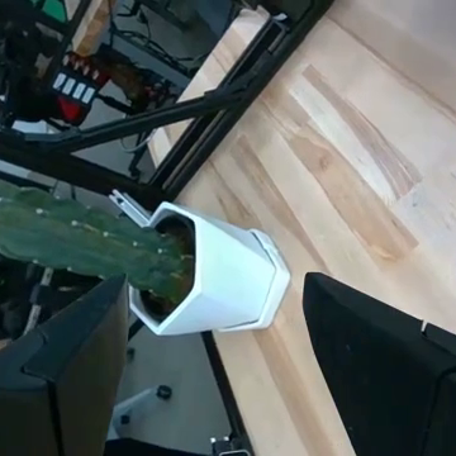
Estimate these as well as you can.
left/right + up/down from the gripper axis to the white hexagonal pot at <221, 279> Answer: It's 2.2 cm right and 13.9 cm down.
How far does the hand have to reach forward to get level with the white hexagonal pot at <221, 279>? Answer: Around 26.8 cm forward.
